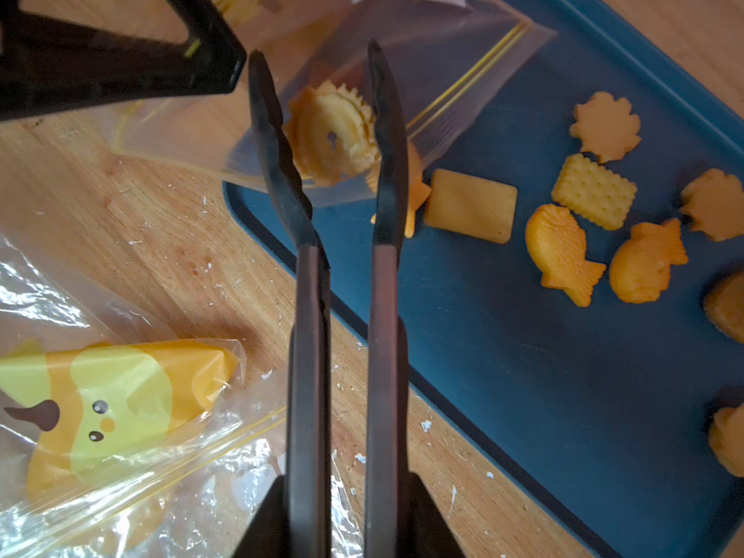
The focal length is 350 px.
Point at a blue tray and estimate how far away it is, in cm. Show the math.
Location: (559, 422)
Endpoints: (470, 442), (742, 120)
Size in the image = √((742 - 470)² + (442 - 120)²) = 422 px
Real size ≈ 27.2 cm
Depth = focal length × real size / size in the image = 350 × 27.2 / 422 = 22.6 cm
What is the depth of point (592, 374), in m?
0.226
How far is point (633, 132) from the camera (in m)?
0.226
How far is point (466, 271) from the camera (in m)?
0.229
